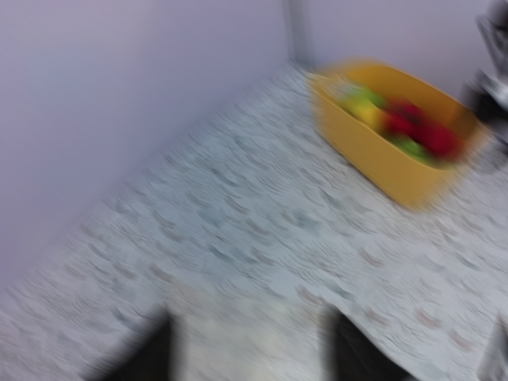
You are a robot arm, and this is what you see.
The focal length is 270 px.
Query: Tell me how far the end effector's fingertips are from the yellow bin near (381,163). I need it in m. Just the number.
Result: 0.358
